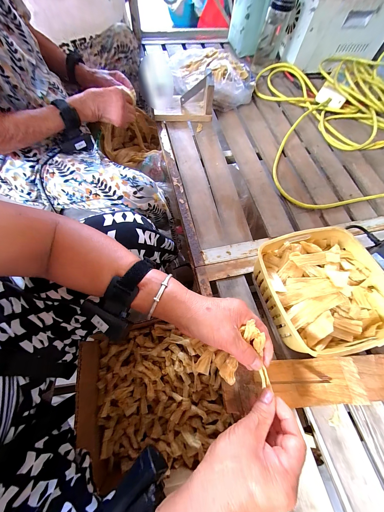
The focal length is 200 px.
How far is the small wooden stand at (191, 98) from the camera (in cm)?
53.1
